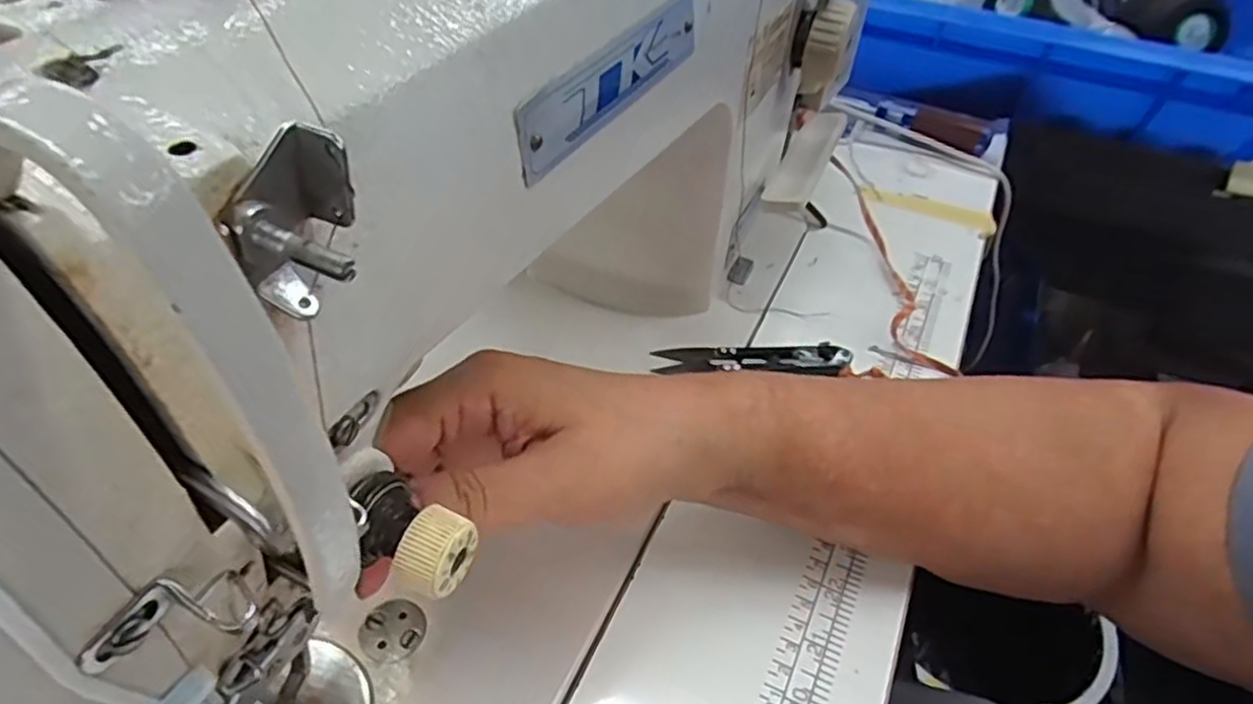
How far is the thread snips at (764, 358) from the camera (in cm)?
40.1
